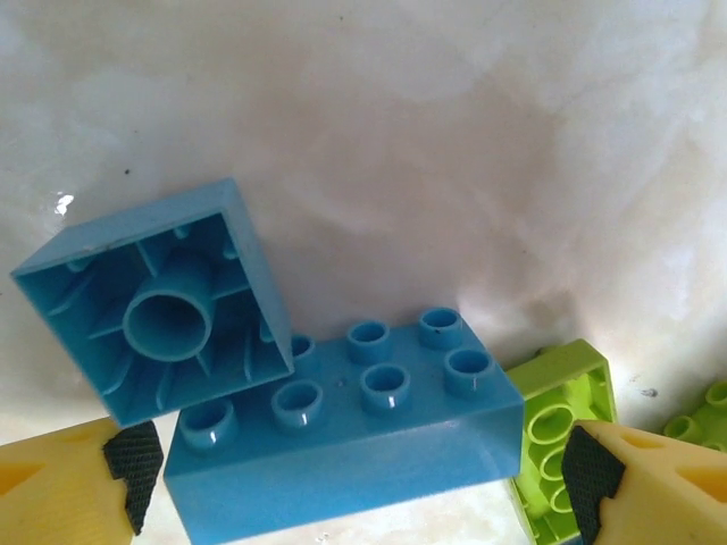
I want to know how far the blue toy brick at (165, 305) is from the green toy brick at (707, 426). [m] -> 0.149 metres
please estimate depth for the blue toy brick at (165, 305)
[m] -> 0.077 metres
